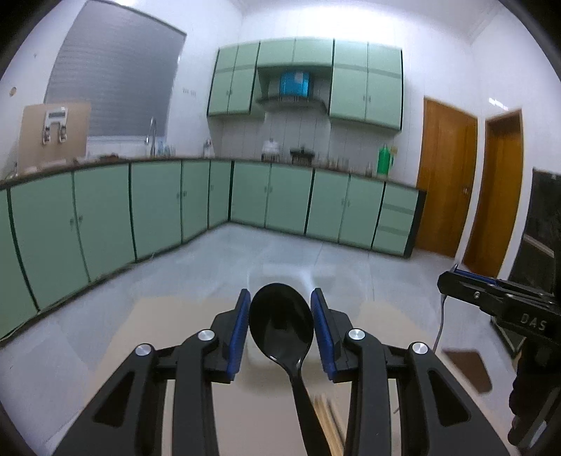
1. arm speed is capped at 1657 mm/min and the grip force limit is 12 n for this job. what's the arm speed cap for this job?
1657 mm/min
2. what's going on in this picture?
it's a view of a bright kitchen with pale green cabinets and white walls, with black robot gripper parts and a dark spoon-shaped object up close.
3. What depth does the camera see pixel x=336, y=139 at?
7.7 ft
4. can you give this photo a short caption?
a robot's eye view of a tidy room with green cupboards.
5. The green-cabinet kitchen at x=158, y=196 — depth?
4.6 ft
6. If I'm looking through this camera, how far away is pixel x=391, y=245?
6.7 ft
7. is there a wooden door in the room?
yes, there's a brown wooden door on the right side.
